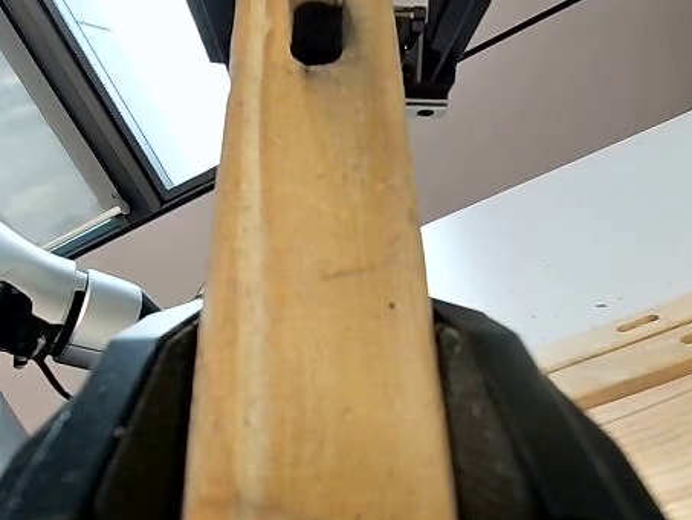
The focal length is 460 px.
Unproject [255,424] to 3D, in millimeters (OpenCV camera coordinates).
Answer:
(-13, 23, 65)

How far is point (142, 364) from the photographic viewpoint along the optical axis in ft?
0.210

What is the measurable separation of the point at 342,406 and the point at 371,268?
23mm

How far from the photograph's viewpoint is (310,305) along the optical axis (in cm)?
7.4

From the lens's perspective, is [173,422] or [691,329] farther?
[691,329]

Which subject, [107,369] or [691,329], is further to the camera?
[691,329]

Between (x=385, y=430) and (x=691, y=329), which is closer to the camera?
(x=385, y=430)

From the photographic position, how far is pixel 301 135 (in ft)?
0.293

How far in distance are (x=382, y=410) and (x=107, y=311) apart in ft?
1.065

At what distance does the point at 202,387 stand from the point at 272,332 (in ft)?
0.043

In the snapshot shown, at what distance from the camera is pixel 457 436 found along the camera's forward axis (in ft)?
0.218

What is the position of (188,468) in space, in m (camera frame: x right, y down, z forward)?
(-0.022, 0.029, 0.063)

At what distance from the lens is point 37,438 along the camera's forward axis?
0.185 ft

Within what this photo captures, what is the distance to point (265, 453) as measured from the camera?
0.207ft

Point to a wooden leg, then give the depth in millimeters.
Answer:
(310, 240), 80 millimeters

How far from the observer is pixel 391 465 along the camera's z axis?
64 millimetres

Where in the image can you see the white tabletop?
(585, 240)

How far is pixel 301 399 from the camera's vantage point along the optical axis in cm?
6.7
